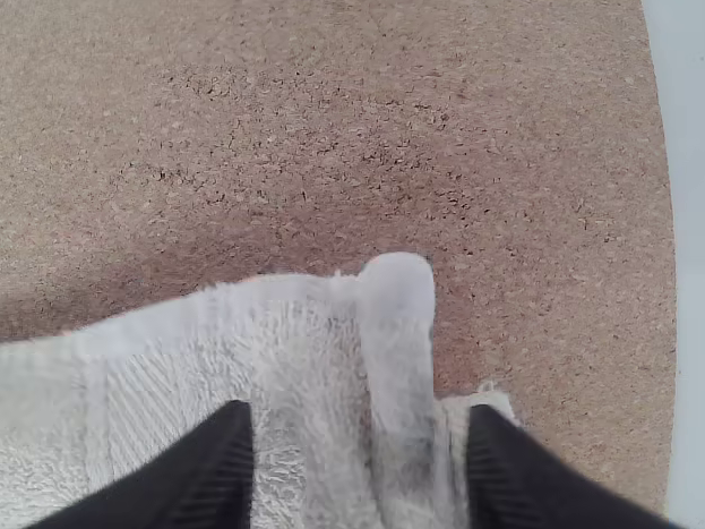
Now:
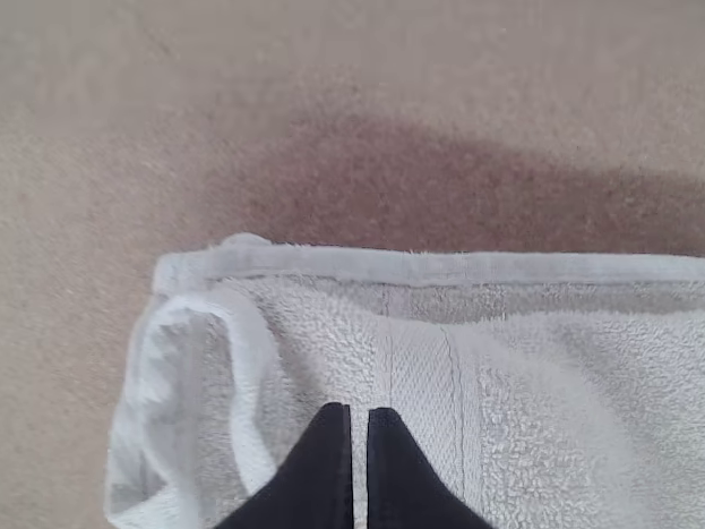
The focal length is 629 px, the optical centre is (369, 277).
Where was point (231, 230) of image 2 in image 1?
out of view
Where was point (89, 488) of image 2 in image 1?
out of view
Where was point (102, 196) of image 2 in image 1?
out of view
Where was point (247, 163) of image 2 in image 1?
out of view
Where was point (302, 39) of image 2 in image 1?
out of view
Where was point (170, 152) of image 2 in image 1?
out of view
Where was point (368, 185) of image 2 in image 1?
out of view
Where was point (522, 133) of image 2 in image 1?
out of view
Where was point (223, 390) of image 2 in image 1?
out of view
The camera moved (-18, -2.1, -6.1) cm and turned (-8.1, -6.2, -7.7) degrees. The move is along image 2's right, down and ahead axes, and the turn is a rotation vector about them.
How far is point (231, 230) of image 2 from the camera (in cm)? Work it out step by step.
Same point in image 1: out of view, so can't triangulate
Depth by eye ~ 22.3 cm
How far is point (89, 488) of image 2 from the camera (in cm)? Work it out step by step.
Same point in image 1: out of view, so can't triangulate
Depth by eye ~ 22.3 cm
